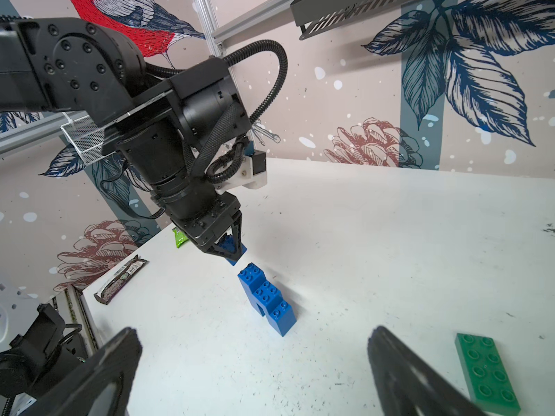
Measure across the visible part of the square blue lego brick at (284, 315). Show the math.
Real size ≈ 3.7 cm
Edge pixels: (273, 327), (292, 308)
Size in pixels = √((292 - 273)² + (327 - 308)²) = 27 px
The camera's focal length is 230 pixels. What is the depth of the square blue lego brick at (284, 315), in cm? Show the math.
Depth = focal length · real size / size in pixels = 230 · 3.7 / 27 = 31.5 cm
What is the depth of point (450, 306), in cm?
31.6
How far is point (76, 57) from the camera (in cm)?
16.8
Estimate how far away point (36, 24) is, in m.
0.161
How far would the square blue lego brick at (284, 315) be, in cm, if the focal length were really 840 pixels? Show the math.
Depth = focal length · real size / size in pixels = 840 · 3.7 / 27 = 115.1 cm
